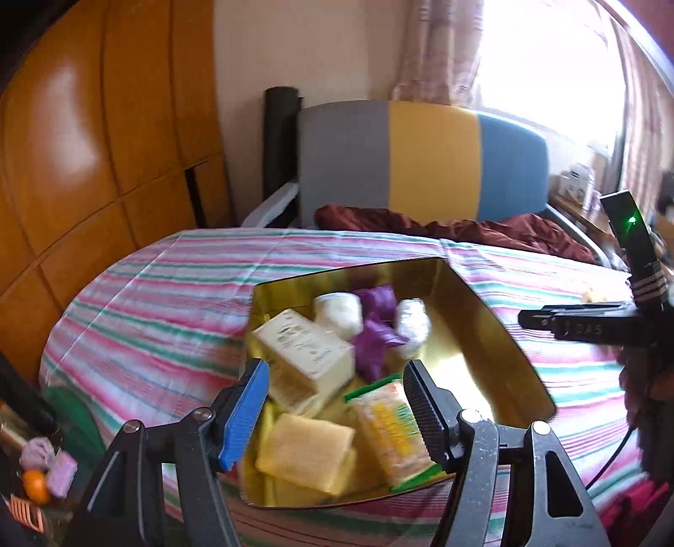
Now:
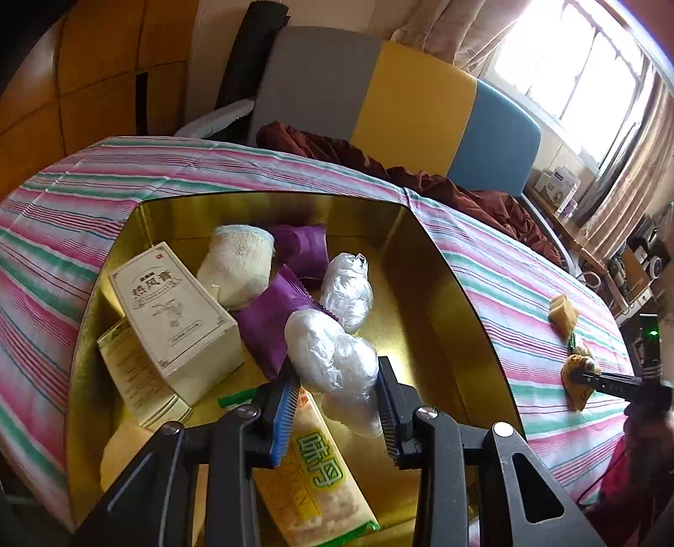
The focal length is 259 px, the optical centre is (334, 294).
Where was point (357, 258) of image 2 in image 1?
[414, 301]
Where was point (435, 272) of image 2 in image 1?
[472, 301]
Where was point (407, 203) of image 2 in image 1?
[444, 252]
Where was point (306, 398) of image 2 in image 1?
[394, 386]
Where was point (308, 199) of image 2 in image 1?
[373, 268]
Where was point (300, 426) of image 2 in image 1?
[394, 401]
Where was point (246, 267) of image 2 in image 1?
[348, 318]
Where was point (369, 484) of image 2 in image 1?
hidden
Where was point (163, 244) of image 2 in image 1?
[289, 310]
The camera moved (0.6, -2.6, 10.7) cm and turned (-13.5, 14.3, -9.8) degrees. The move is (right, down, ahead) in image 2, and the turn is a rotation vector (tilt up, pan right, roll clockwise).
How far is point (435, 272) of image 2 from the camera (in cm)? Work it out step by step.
Same point in image 1: (472, 301)
Lens distortion: too large to triangulate
Estimated depth ~ 22.1 cm
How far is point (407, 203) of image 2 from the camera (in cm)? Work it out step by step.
Same point in image 1: (444, 252)
Lens distortion: too large to triangulate
Estimated depth ~ 37.4 cm
